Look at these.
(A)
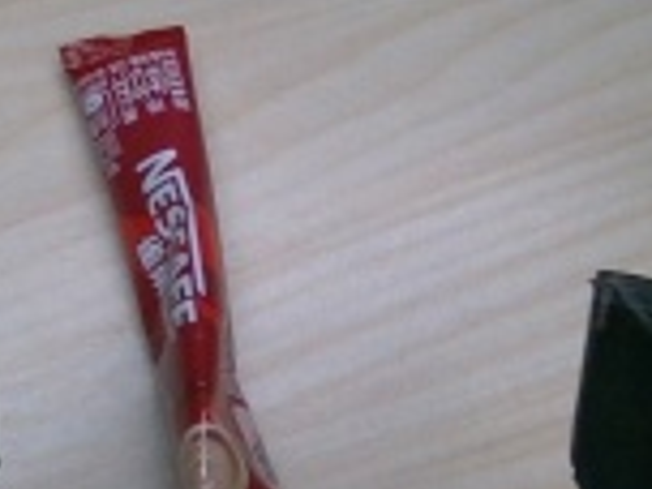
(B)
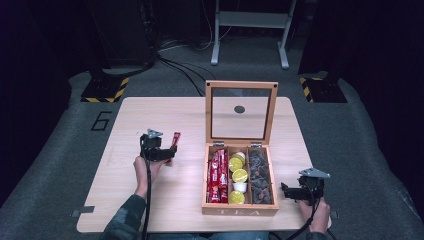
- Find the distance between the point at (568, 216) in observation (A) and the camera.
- Maybe 20.7 centimetres.
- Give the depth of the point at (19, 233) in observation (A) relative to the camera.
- Roughly 18.4 centimetres from the viewpoint.
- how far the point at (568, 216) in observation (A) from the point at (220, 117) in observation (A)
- Close to 7.8 centimetres.
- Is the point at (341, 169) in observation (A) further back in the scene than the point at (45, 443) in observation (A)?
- yes
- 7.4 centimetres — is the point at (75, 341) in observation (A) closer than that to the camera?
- no
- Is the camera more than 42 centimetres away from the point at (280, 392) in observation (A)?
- no
